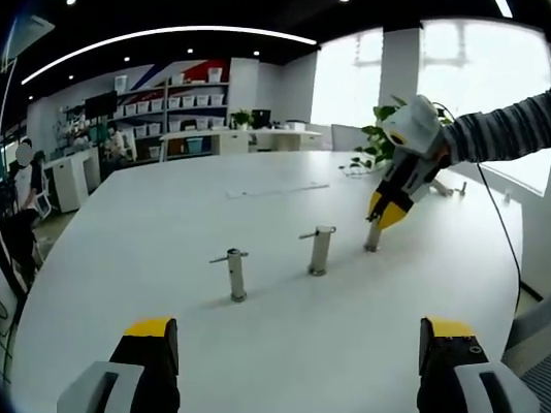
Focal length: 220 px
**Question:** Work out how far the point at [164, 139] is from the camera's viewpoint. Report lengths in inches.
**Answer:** 104.2 inches.

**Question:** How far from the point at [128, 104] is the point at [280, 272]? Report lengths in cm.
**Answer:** 596.0 centimetres.

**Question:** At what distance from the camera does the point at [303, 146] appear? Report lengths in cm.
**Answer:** 327.2 centimetres.

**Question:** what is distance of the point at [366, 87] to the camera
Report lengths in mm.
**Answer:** 2959 millimetres.

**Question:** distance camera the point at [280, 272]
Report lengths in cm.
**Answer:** 27.3 centimetres.

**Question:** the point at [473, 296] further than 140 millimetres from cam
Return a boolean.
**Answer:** True

